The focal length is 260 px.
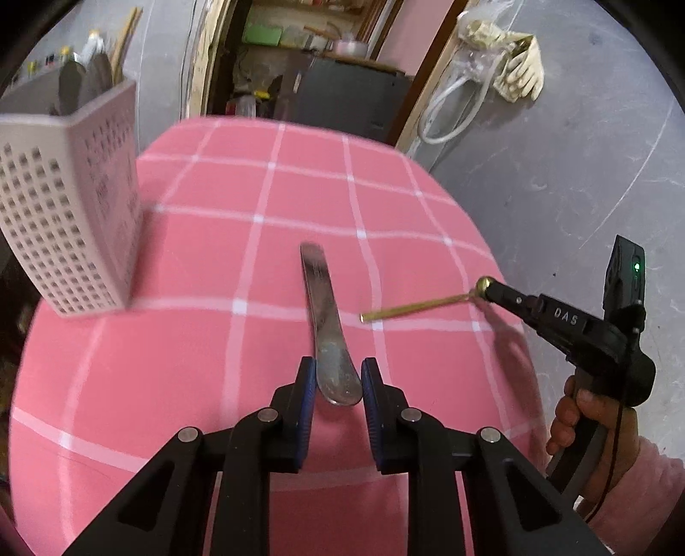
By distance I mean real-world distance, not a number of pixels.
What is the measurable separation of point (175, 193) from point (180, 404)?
0.211 m

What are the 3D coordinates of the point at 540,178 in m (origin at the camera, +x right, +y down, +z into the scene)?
(0.511, -0.300, 0.466)

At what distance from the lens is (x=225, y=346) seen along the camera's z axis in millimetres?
146

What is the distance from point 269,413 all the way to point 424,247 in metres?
0.235

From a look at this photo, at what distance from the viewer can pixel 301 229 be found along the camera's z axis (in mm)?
237

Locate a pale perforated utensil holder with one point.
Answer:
(69, 214)

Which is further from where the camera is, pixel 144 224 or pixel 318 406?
pixel 144 224

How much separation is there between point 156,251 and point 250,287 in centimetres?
9.0

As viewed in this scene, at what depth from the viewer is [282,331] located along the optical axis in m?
0.164

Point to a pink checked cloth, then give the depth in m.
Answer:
(265, 192), 0.255 m

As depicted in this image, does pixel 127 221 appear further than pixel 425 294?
No

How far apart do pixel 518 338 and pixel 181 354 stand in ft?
0.996

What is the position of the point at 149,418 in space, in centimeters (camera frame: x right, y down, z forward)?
(-10.1, 6.5, 10.3)

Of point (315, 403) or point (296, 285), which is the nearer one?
point (315, 403)

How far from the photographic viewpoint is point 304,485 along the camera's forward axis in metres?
0.113

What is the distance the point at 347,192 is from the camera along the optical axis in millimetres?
297

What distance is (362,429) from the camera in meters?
0.144

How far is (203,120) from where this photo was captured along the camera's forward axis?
318 mm

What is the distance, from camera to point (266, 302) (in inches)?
6.86

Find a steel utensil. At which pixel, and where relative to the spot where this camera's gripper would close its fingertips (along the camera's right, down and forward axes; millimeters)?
[320,307], offset (-12, -28, 47)
